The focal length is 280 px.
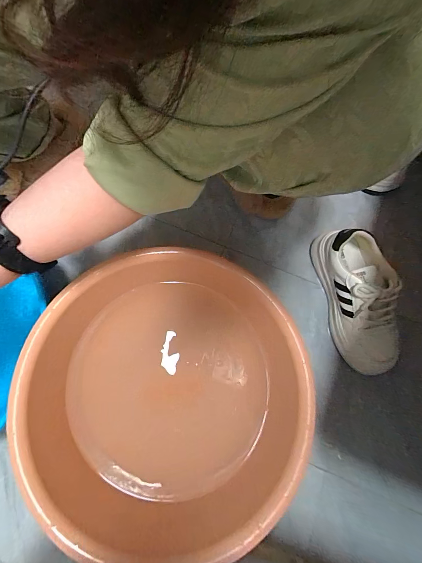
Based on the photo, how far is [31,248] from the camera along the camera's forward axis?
9.61 inches

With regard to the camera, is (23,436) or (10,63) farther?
(23,436)

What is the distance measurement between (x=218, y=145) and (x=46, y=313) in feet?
1.074

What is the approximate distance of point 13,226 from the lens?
0.234 meters

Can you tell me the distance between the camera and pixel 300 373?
39.3 centimetres

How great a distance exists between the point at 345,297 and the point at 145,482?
18.31 inches

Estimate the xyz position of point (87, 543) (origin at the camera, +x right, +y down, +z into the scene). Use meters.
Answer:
(-0.145, 0.302, 0.343)

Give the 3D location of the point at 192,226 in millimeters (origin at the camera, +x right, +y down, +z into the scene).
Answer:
(-39, -119, 589)

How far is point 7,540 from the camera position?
45.3cm

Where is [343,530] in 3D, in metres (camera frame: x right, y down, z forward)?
(0.214, 0.399, 0.491)

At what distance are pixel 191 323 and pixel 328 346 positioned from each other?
0.261 meters

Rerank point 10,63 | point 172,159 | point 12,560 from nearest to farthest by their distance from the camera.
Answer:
point 172,159 → point 10,63 → point 12,560

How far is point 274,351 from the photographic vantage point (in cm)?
43.7

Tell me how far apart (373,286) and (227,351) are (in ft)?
0.898

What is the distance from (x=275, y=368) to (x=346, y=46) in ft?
1.266

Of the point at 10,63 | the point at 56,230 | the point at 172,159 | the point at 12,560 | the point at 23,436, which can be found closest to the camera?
the point at 172,159

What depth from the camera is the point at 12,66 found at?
29.5 centimetres

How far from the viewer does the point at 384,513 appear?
0.508 metres

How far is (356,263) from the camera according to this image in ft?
1.687

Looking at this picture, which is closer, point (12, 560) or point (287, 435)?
point (287, 435)

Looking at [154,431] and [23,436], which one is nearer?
[23,436]

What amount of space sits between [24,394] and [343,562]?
1.810 feet

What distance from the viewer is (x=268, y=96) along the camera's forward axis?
16.1cm
